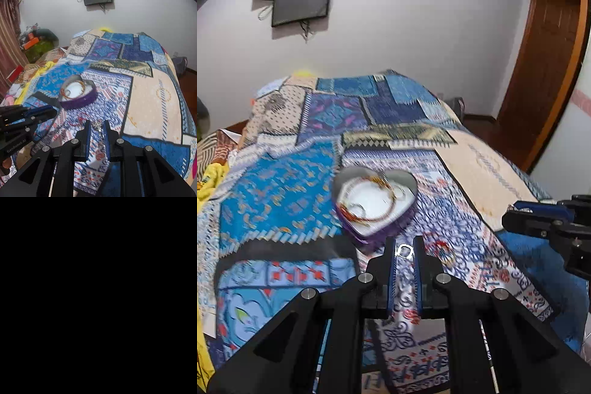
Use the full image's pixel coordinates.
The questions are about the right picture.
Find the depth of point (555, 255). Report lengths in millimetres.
Roughly 160 mm.
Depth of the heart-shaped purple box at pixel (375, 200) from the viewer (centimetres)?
21.0 cm.
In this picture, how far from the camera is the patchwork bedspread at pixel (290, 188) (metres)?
0.242 m, roughly.
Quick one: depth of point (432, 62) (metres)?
Maybe 1.274 m.
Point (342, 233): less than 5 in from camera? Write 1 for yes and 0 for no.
0
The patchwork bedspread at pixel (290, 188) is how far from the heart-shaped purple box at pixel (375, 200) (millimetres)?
About 135 mm apart.
